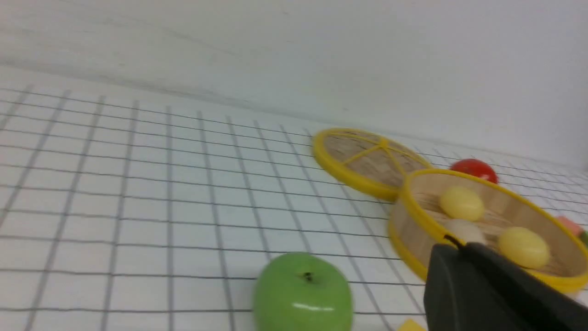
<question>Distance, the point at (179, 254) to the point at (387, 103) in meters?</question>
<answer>Going straight from the point at (179, 254) to the point at (387, 103) covers 0.537 m.</answer>
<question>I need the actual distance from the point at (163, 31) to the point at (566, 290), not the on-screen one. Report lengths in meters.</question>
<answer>Measured point to point, the point at (163, 31) and the point at (566, 290) are 0.618 m apart.</answer>
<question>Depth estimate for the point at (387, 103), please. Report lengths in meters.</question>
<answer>The distance between the camera and the point at (387, 103) comes out to 0.794 m.</answer>
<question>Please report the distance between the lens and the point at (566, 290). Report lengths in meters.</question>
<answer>The distance from the camera to the point at (566, 290) is 0.406 m.</answer>
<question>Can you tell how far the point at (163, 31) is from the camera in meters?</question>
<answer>The camera sees the point at (163, 31) at a depth of 0.639 m.</answer>
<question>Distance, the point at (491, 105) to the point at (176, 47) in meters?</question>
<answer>A string stretched from the point at (491, 105) to the point at (176, 47) would measure 0.621 m.</answer>
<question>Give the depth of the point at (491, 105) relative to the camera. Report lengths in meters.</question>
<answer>In camera coordinates, the point at (491, 105) has a depth of 0.848 m.</answer>
